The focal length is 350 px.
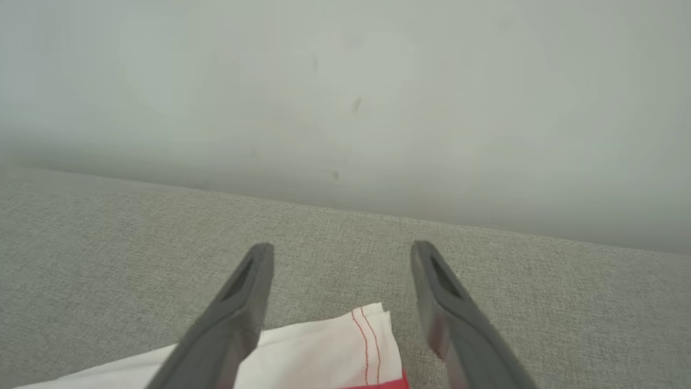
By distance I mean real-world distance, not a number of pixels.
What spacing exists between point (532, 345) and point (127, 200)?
0.280 m

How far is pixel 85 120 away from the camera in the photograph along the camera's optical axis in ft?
1.325

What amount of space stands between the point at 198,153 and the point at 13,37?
0.641 feet

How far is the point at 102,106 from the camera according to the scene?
0.382m

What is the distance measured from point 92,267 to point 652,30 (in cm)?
37.5

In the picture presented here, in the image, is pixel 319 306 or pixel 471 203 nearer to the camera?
pixel 319 306

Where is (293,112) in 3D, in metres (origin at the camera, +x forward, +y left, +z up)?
(0.326, 0.047, 0.073)

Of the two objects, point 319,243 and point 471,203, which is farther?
point 471,203

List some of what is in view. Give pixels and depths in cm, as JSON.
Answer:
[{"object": "pale wall", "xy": [354, 67], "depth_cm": 28.4}]

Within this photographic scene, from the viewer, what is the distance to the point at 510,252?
0.198 metres

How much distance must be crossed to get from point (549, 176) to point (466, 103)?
4.07 inches

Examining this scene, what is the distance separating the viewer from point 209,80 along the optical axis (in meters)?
0.326

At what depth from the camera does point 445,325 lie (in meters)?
0.076

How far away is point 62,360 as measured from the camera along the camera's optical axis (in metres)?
0.168

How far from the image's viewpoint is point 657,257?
18.8cm

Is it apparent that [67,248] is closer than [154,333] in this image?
No

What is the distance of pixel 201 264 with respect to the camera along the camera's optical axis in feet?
0.685

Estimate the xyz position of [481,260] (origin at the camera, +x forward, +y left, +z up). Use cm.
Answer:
(19.5, -7.9, -3.8)
